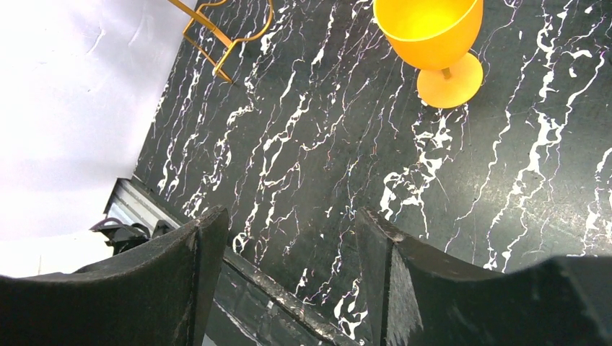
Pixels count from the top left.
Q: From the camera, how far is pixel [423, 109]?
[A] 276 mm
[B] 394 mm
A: [B] 394 mm
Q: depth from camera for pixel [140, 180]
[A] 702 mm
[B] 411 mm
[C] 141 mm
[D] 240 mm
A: [A] 702 mm
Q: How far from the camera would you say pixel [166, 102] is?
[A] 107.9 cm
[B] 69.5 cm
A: [B] 69.5 cm
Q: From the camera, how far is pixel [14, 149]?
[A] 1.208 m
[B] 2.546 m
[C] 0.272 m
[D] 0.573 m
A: [D] 0.573 m
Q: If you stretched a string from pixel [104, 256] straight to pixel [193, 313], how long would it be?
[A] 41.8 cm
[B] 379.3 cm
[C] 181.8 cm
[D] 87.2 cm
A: [A] 41.8 cm
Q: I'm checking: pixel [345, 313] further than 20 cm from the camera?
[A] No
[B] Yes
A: [B] Yes
